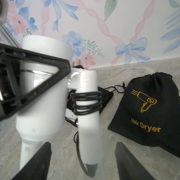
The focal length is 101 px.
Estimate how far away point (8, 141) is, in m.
0.507
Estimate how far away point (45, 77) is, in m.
0.117
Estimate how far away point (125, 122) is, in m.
0.358
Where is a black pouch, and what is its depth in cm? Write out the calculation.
Position in the image: (147, 115)
Edges: (153, 146), (177, 86)
Size in the image = sqrt((177 - 153)^2 + (146 - 86)^2) = 65 px
Real size: about 17.6 cm
Distance from the camera = focal length * real size / size in the image = 101 * 17.6 / 65 = 27.3 cm
